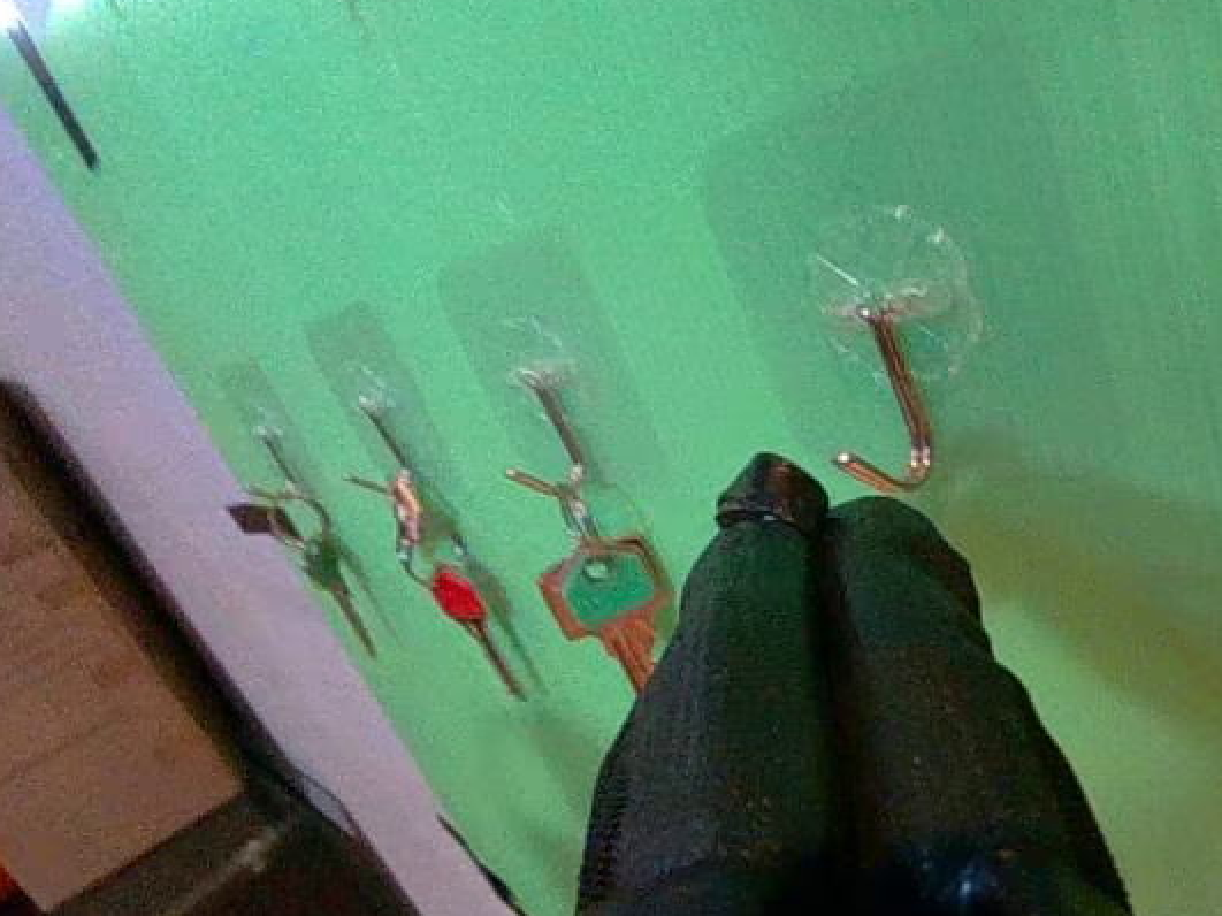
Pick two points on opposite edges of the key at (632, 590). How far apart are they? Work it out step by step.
Real span ~ 2.1 cm
Endpoints: (587, 636), (658, 565)
Span in the image = sqrt((658 - 587)**2 + (636 - 565)**2) = 100 px
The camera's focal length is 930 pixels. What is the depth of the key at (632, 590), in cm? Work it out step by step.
Distance = focal length * real span / span in the image = 930 * 2.1 / 100 = 19.5 cm
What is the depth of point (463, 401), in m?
0.213
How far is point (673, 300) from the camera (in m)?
0.147
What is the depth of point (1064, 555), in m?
0.121
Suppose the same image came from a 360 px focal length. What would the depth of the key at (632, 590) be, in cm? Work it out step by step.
Distance = focal length * real span / span in the image = 360 * 2.1 / 100 = 7.6 cm
